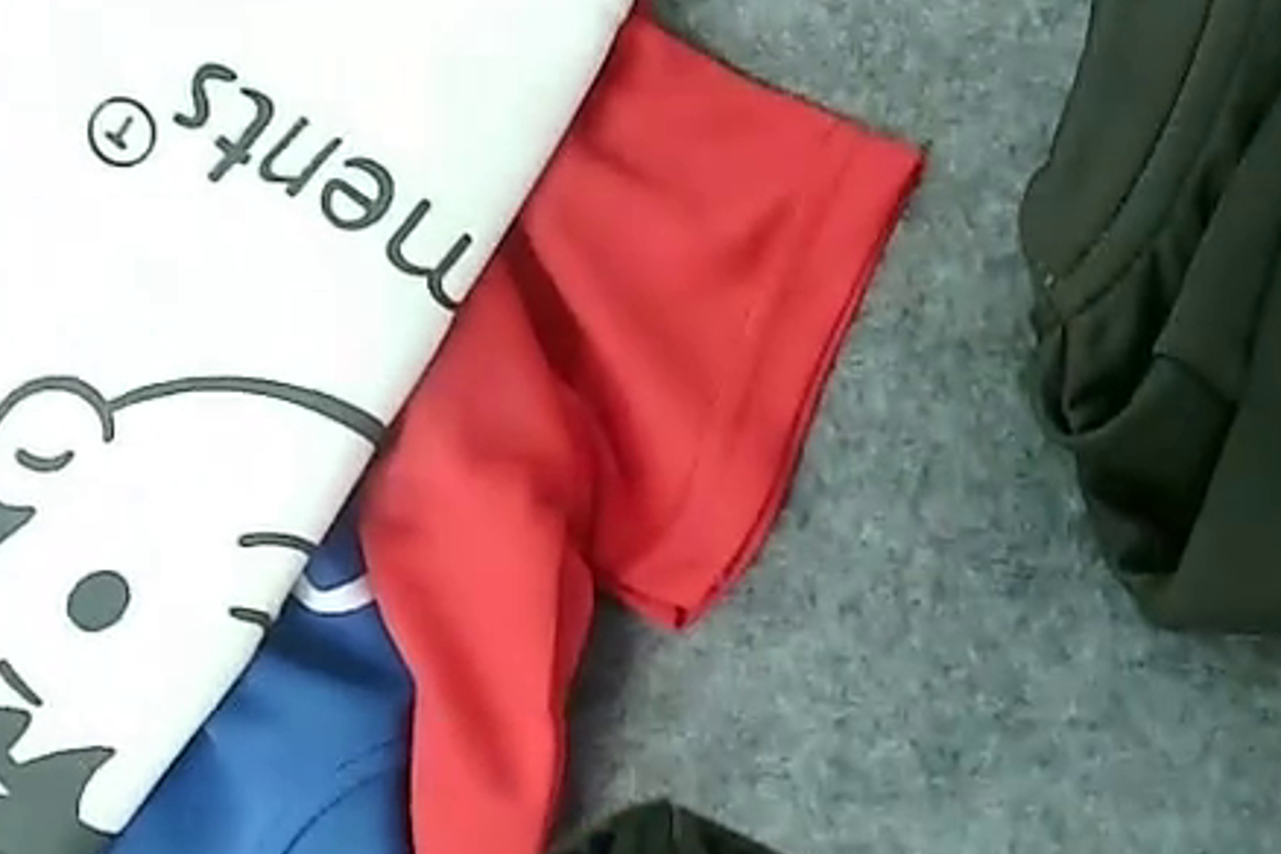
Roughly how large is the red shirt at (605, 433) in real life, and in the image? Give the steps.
Actual size ≈ 14.2 cm
Opposite edges: (412, 769), (798, 101)
Apparent size = √((798 - 412)² + (769 - 101)²) = 772 px
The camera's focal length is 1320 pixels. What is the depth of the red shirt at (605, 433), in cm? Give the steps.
Depth = focal length × actual size / apparent size = 1320 × 14.2 / 772 = 24.3 cm
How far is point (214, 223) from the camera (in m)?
0.23
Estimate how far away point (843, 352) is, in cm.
25.3
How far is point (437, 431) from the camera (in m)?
0.23
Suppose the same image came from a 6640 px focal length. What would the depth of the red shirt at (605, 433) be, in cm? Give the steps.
Depth = focal length × actual size / apparent size = 6640 × 14.2 / 772 = 122.1 cm
